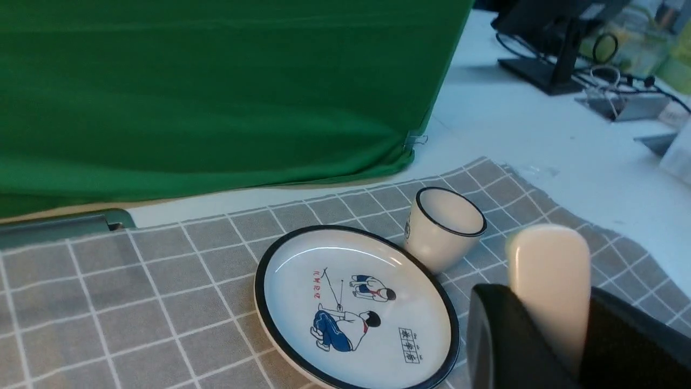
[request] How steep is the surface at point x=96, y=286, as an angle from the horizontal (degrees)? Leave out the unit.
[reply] 1
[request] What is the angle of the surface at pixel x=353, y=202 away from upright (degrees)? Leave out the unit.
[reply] 90
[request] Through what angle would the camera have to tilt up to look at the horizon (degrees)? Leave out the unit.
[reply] 34
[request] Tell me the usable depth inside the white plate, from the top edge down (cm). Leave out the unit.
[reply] 2.0
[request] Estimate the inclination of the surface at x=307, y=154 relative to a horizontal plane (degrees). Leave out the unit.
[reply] 87
